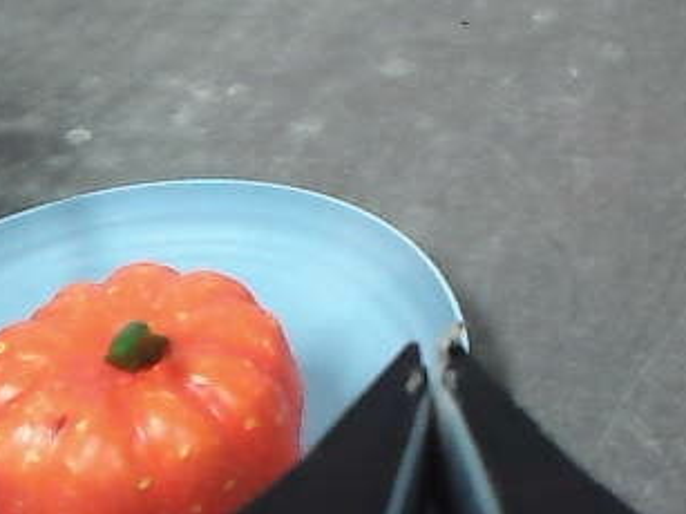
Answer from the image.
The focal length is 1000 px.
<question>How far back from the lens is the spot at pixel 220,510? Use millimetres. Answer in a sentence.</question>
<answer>From the lens, the spot at pixel 220,510 is about 234mm away.</answer>
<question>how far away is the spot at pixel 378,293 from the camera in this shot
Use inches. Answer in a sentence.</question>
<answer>The spot at pixel 378,293 lies at roughly 12.7in from the camera.</answer>
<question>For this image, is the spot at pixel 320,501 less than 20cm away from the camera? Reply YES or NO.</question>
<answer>YES</answer>
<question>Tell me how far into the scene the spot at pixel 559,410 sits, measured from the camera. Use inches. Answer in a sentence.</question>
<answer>From the viewpoint of this photo, the spot at pixel 559,410 is 11.3in away.</answer>
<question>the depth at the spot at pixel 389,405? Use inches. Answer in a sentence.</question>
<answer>Looking through the camera, the spot at pixel 389,405 is about 4.3in away.</answer>
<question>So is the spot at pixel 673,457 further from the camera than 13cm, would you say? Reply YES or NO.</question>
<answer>YES</answer>
